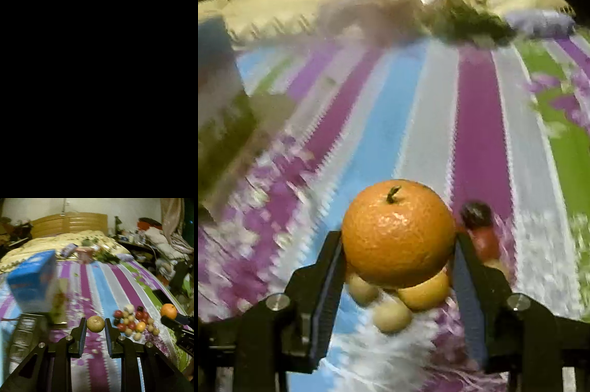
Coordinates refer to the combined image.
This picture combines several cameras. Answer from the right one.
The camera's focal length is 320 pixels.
Q: How much distance separates the camera from the orange at [398, 233]?
A: Around 10.5 cm
Q: Which is nearer in depth, the spot at pixel [284, 74] or the spot at pixel [532, 124]?
A: The spot at pixel [532, 124]
Q: what depth is the spot at pixel [320, 180] at
A: Around 33.8 cm
Q: Estimate the camera's range to the spot at pixel [405, 102].
A: Around 43.3 cm
Q: Give me the depth of the spot at pixel [472, 156].
A: Around 33.4 cm
Q: Report the depth value at the spot at pixel [280, 187].
A: Around 31.7 cm
Q: Report the depth value at the spot at pixel [214, 200].
A: Around 30.0 cm
Q: Not the pixel distance, the real one: how far is the spot at pixel [405, 102] from the orange at [398, 233]?
A: Around 35.9 cm
